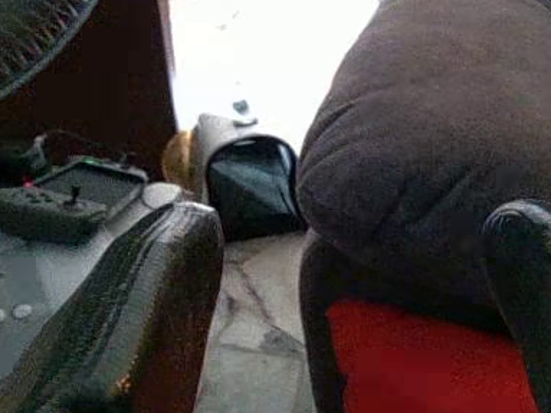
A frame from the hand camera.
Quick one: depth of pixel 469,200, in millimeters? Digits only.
316
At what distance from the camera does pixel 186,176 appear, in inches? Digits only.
44
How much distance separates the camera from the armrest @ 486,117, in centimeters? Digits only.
33
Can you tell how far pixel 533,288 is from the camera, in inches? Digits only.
3
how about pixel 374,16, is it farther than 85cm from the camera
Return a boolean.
False
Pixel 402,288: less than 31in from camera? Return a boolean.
True
